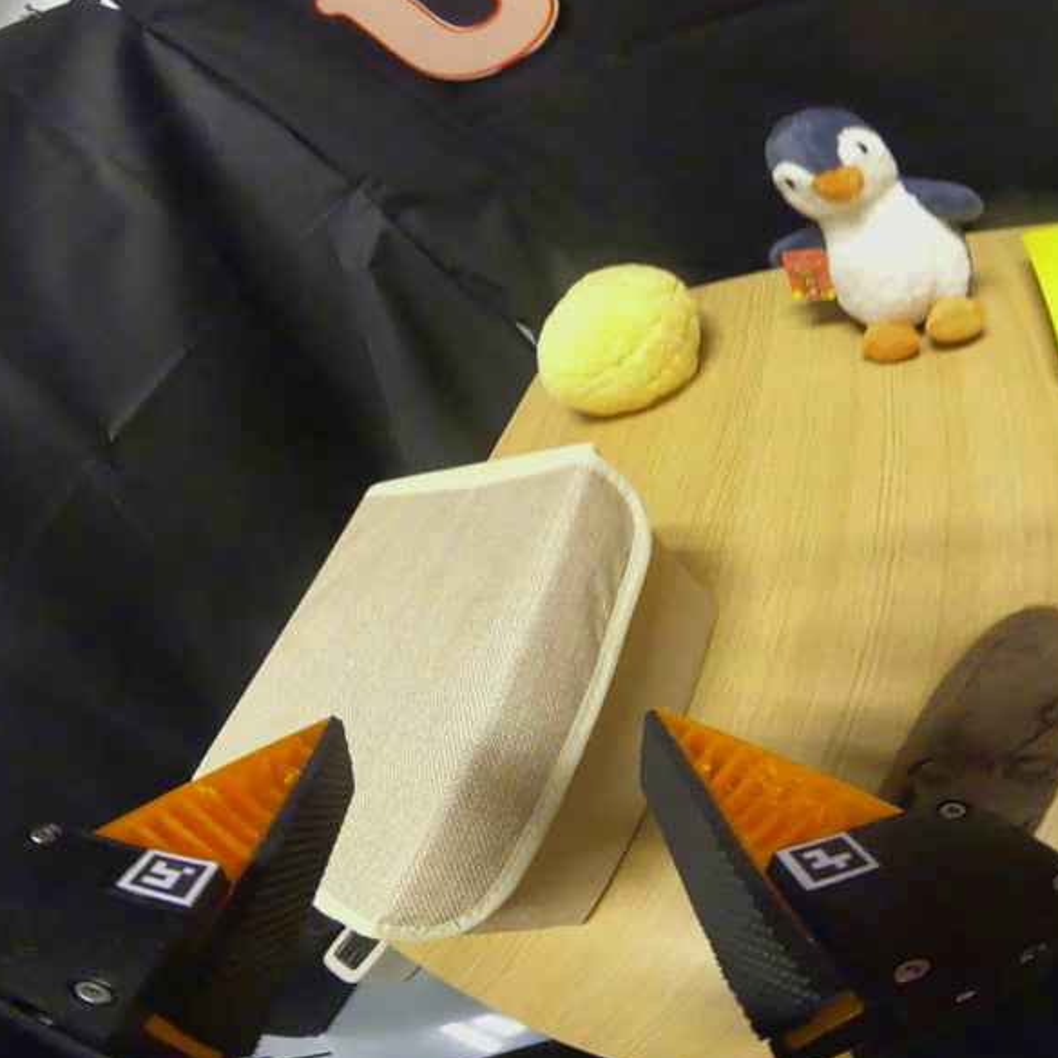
Measured across, the round yellow bun-like ball comes to 0.153 m.
Of the plush penguin and the round yellow bun-like ball, the shallower in depth is the plush penguin.
